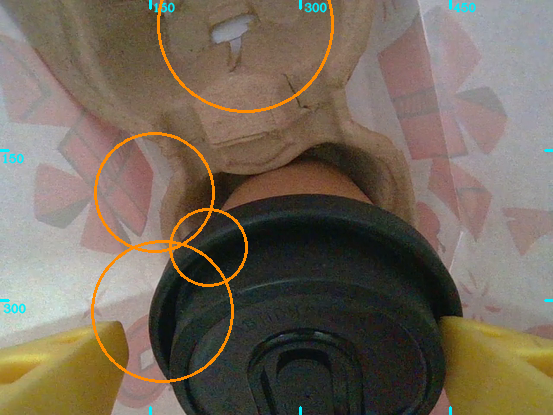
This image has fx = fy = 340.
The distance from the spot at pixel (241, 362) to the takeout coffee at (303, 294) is 2.8 centimetres.
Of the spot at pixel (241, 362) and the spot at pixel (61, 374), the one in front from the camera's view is the spot at pixel (61, 374).
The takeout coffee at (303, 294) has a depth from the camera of 7.8 centimetres.
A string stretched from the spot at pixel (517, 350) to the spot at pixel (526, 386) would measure 1.0 centimetres.
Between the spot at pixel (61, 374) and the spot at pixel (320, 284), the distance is 5.6 centimetres.
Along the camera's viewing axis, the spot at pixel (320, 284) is 7.6 centimetres out.
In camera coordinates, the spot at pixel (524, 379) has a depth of 6.2 centimetres.
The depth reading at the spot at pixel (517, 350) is 7.0 centimetres.
